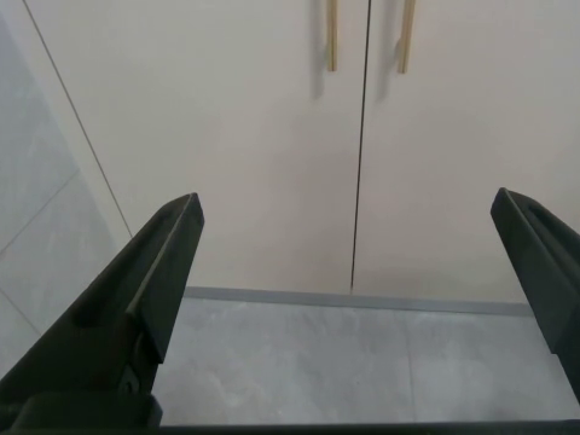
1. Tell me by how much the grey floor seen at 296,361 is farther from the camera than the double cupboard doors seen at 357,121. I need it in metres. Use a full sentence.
Depth-wise, the grey floor seen at 296,361 exceeds the double cupboard doors seen at 357,121 by 0.266 m.
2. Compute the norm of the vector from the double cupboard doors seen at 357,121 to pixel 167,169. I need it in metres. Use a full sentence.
Measured point to point, the double cupboard doors seen at 357,121 and pixel 167,169 are 0.282 m apart.
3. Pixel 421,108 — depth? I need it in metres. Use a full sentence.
From where the picture was taken, pixel 421,108 is about 0.466 m away.
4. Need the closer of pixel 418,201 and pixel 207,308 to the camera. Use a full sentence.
Comparing pixel 418,201 and pixel 207,308, the smaller distance from the camera belongs to pixel 418,201.
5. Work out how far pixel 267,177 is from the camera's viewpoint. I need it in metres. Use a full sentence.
By my estimate, pixel 267,177 is 0.568 m from the camera.
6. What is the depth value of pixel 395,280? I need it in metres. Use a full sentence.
Along the camera's viewing axis, pixel 395,280 is 0.684 m out.
